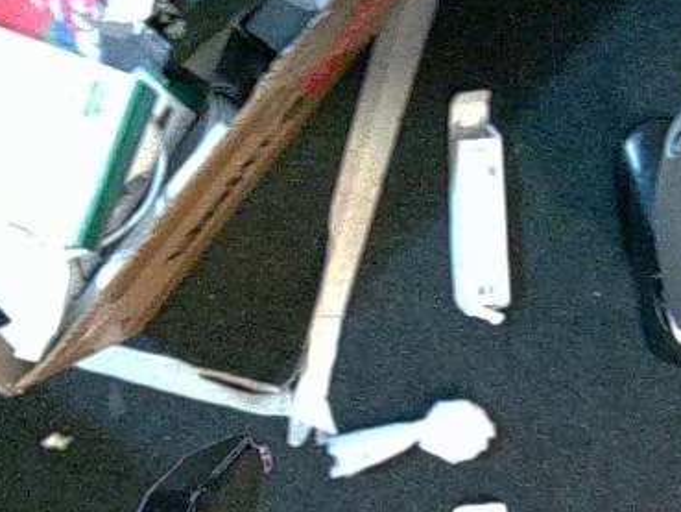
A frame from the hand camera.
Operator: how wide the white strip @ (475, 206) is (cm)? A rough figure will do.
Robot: 4 centimetres
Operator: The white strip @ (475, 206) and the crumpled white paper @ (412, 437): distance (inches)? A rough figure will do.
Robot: It comes to 8 inches.
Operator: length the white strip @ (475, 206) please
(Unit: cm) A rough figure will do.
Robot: Looks like 17 centimetres.
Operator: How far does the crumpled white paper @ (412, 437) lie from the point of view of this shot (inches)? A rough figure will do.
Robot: Maybe 25 inches.
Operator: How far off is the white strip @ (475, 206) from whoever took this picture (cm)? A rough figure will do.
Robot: The depth is 57 centimetres.
